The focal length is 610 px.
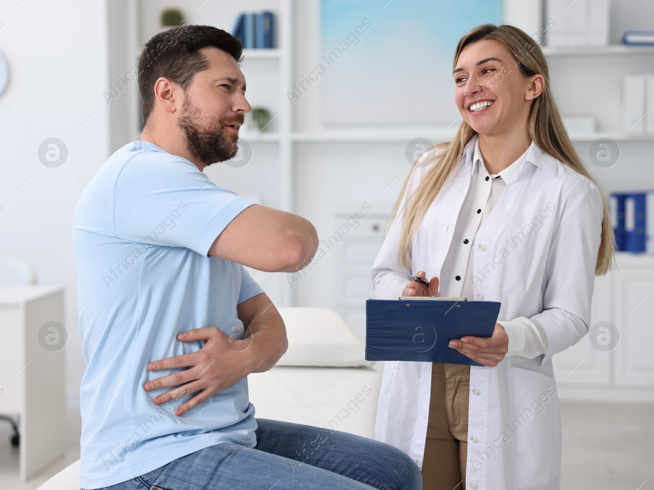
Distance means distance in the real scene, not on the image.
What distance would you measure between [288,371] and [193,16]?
2417 mm

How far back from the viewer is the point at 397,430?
1365 mm

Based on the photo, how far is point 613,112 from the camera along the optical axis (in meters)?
3.45

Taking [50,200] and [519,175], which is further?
[50,200]

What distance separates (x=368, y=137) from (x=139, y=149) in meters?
2.58

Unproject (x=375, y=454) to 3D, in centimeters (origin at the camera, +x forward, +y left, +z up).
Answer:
(118, -9, -41)

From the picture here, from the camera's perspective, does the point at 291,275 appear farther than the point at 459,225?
Yes

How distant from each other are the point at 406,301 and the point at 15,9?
3.30m

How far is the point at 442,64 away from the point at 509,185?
2.33 metres

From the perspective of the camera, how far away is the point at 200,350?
0.99m

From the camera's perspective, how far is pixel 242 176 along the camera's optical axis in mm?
3703

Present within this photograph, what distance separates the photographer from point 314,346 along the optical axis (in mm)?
2299

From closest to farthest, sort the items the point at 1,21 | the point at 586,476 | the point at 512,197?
the point at 512,197, the point at 586,476, the point at 1,21

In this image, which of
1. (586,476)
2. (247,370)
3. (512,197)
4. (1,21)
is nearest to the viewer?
(247,370)

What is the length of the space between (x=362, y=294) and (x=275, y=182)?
857 mm

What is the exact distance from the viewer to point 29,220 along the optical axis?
3441 millimetres

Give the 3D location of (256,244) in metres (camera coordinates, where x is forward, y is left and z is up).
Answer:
(0.94, 0.11, 0.00)

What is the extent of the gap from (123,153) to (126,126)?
282cm

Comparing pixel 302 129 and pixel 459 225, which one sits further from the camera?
pixel 302 129

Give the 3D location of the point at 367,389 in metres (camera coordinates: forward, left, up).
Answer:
(2.07, -0.14, -0.49)

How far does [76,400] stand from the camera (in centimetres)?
341

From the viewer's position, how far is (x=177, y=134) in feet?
3.59

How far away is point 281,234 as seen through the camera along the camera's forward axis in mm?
946
